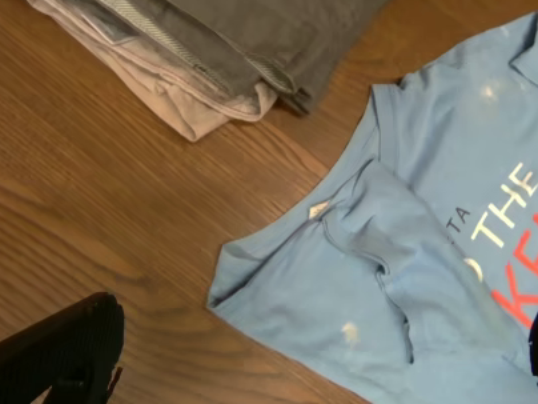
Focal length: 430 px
(1) Which of the blue T-shirt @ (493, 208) and the beige garment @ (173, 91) is closer to the fingertips? Answer in a sentence.
Solution: The answer is the beige garment.
